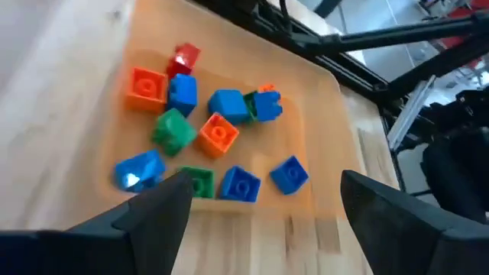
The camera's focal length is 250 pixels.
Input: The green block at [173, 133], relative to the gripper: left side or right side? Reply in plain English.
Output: Hmm, left.
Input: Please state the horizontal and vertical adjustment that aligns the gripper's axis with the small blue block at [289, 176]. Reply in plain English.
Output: To line the gripper up with the small blue block at [289, 176] in its own frame, it should move 0.037 m to the right and 0.076 m down.
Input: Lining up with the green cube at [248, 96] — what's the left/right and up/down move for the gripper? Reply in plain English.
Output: 0.008 m to the left and 0.004 m up should do it.
